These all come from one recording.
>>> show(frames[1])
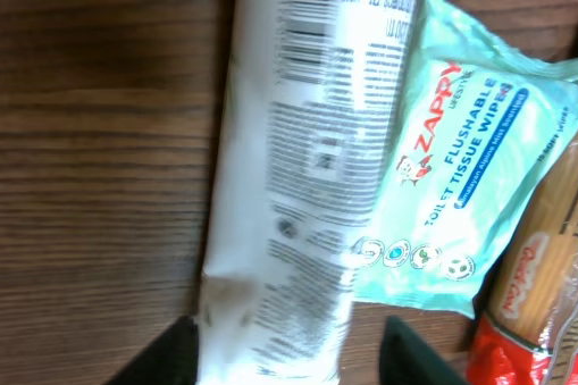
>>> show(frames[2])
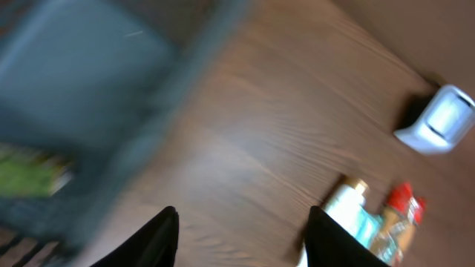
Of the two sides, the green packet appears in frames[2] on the left.
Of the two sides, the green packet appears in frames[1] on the right.
